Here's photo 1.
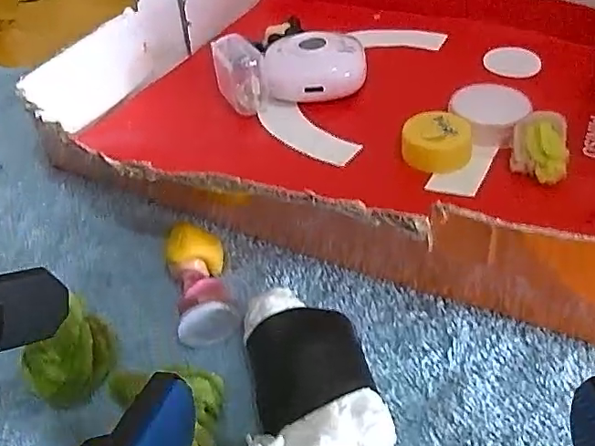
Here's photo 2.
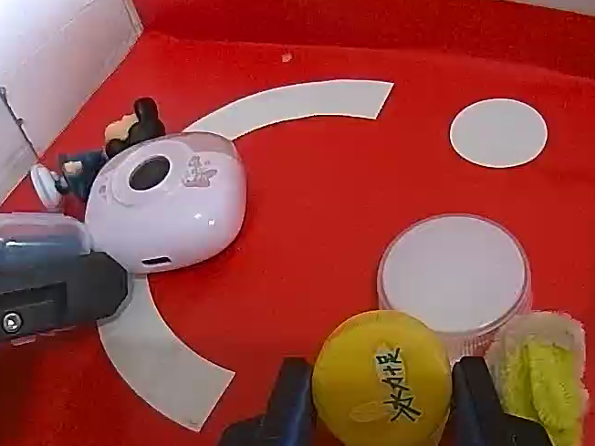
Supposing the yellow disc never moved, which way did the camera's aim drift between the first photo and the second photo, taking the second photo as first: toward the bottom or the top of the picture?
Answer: the bottom
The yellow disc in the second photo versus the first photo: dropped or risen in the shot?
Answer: dropped
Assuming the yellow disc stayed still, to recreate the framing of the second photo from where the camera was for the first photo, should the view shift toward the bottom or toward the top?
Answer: toward the top
